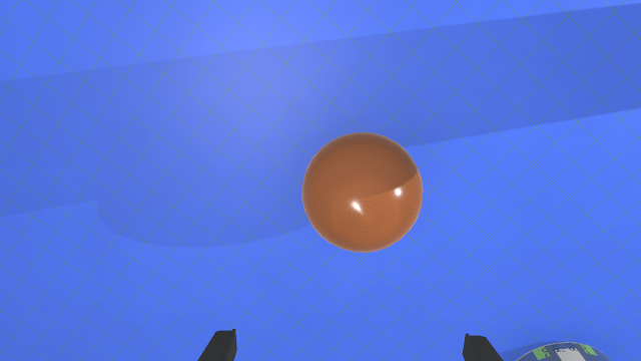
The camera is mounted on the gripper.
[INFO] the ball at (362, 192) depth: 20.5cm
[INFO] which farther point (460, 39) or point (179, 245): Point (179, 245)
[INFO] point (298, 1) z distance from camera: 23.7cm
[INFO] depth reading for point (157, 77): 25.4cm
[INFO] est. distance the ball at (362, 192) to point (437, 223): 9.6cm
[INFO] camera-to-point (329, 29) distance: 24.1cm
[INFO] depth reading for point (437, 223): 28.0cm
